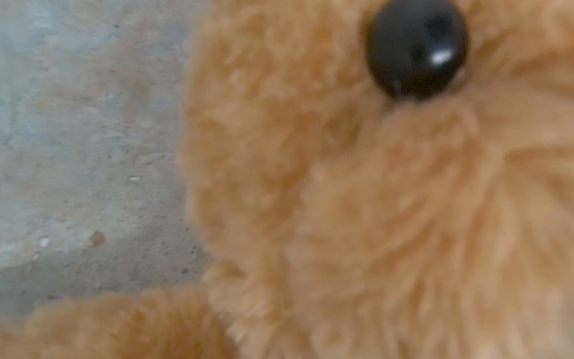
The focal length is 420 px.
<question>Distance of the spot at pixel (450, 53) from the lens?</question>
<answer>60 mm</answer>
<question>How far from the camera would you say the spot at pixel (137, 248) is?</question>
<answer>133 mm</answer>
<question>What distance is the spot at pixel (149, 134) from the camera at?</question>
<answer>142 mm</answer>
